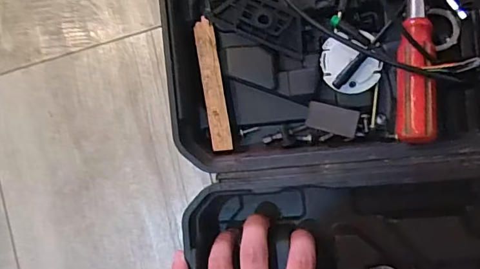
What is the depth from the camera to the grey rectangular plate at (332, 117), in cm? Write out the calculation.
Edge pixels: (307, 113), (357, 125)
Real size parallel to the image plane ≈ 4.0 cm
Apparent size = √((357 − 307)² + (125 − 113)²) = 51 px
Focal length ≈ 460 px
Depth = focal length × real size / apparent size = 460 × 4.0 / 51 = 36.1 cm
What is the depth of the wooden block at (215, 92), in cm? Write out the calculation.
Edge pixels: (201, 16), (223, 151)
Real size parallel to the image plane ≈ 11.0 cm
Apparent size = √((223 − 201)² + (151 − 16)²) = 137 px
Depth = focal length × real size / apparent size = 460 × 11.0 / 137 = 36.9 cm
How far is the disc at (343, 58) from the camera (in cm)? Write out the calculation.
Edge pixels: (320, 54), (378, 82)
Real size parallel to the image plane ≈ 4.8 cm
Apparent size = √((378 − 320)² + (82 − 54)²) = 64 px
Depth = focal length × real size / apparent size = 460 × 4.8 / 64 = 34.5 cm
